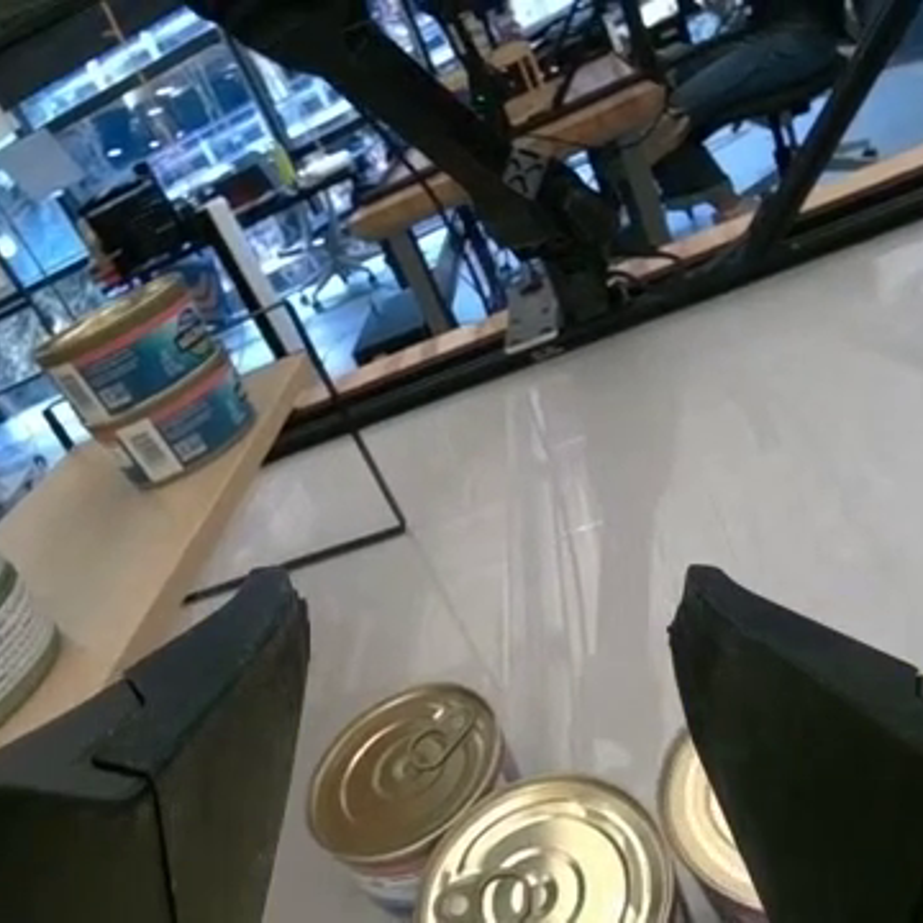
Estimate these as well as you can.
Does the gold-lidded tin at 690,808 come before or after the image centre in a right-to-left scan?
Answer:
Before
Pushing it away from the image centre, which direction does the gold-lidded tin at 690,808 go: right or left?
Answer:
Right
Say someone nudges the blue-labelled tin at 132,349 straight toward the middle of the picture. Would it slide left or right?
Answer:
Right
